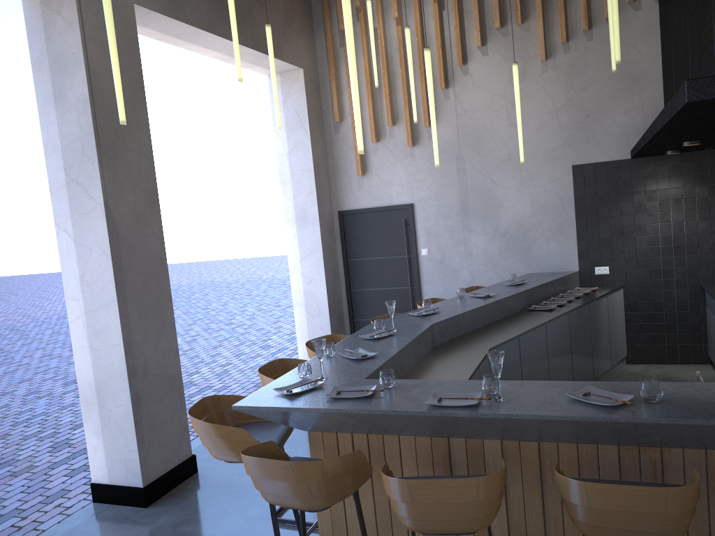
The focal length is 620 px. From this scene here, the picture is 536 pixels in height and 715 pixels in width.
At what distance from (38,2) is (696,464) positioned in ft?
16.2

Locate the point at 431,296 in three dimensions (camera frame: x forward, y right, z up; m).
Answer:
(7.78, 0.93, -0.36)

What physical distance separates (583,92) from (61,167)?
5343 mm

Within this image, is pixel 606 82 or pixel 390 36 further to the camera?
pixel 390 36

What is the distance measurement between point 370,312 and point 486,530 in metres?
5.16

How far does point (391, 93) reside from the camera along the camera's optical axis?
7.64m

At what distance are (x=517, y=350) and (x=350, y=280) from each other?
3.48 meters

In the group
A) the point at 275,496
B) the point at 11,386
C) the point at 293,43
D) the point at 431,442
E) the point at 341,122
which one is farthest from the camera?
the point at 11,386

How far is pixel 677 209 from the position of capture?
664 centimetres

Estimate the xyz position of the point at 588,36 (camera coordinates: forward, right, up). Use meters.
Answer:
(6.76, 2.53, 2.53)

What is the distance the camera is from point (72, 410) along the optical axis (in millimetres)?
7622

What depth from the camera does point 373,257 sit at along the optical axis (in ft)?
26.2

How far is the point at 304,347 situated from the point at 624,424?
19.0ft

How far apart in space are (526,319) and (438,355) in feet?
4.38

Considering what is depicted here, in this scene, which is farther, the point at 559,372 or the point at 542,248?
the point at 542,248

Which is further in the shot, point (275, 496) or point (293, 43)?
point (293, 43)

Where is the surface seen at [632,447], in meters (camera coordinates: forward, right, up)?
(2.71, 1.20, -0.79)

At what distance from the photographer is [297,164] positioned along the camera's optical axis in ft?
25.4

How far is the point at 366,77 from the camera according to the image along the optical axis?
7.63 m

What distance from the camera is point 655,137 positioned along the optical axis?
3.83 meters

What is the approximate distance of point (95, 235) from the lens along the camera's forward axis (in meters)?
4.49

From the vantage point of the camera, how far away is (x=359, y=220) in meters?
8.00

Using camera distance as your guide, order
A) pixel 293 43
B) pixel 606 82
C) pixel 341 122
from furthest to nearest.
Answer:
pixel 341 122 > pixel 293 43 > pixel 606 82
